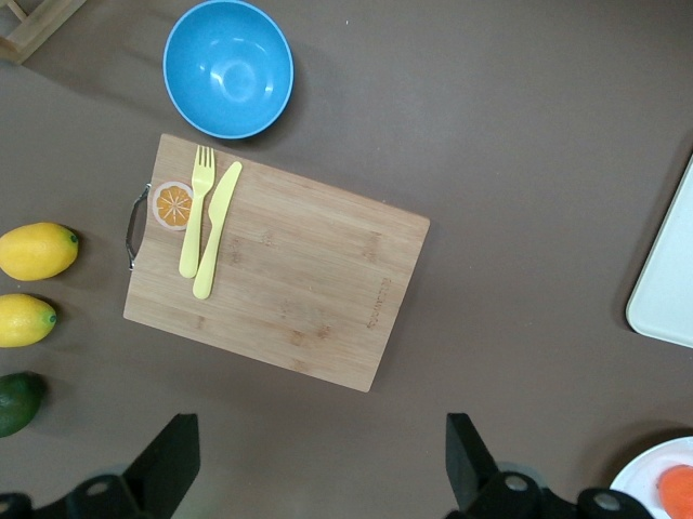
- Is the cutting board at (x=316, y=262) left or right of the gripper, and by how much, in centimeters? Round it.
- left by 3 cm
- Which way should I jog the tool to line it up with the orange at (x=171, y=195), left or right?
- left
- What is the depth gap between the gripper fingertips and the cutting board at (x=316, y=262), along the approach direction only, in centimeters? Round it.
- 35 cm
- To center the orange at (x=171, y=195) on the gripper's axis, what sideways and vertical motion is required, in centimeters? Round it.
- left by 20 cm and up by 11 cm
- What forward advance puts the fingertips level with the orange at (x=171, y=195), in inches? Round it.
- 13 in
